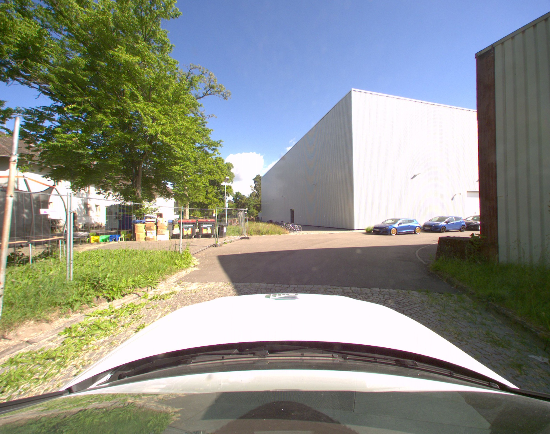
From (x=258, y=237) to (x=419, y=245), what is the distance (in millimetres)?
9903

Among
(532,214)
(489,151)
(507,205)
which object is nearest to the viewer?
(532,214)

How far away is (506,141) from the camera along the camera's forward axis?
4.94m

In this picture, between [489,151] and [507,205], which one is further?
[489,151]

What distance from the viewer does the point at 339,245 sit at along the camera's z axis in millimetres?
10562

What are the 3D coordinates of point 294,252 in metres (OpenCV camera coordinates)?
(0.64, 1.49, 8.42)

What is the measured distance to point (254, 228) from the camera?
1821cm

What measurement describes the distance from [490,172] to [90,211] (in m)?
43.3

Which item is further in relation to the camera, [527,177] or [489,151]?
[489,151]

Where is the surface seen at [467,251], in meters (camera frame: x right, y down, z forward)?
(4.99, 0.93, 5.44)

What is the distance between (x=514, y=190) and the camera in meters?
4.84

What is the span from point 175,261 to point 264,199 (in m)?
58.4

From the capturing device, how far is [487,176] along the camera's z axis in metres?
5.37

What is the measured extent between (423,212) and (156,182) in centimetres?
2746

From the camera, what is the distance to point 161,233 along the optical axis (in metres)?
14.4

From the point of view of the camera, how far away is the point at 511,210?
4.86m

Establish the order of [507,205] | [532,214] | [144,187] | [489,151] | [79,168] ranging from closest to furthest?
[532,214]
[507,205]
[489,151]
[79,168]
[144,187]

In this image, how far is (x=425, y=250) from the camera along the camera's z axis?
9351mm

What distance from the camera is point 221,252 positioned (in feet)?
29.3

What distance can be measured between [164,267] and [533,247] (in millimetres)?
8694

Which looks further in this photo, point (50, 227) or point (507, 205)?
point (50, 227)

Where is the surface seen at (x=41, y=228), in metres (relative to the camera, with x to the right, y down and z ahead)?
(-7.30, 0.39, 6.32)

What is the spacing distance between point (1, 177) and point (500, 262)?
1237cm
